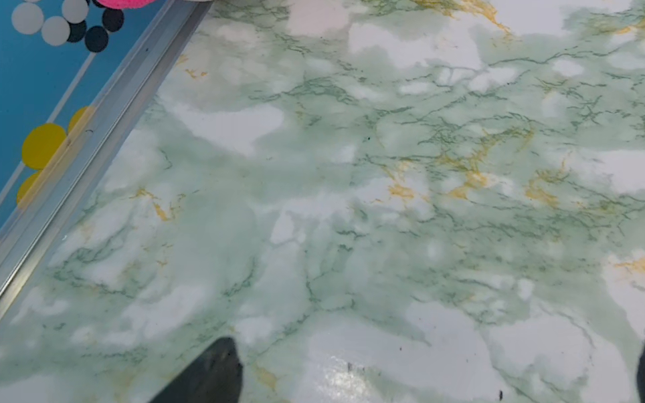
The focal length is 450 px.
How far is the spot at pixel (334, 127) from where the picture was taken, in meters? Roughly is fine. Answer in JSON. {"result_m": 0.26}
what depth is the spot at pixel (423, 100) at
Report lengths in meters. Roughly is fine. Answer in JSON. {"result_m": 0.25}
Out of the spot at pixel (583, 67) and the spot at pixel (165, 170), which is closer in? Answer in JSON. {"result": "spot at pixel (583, 67)"}
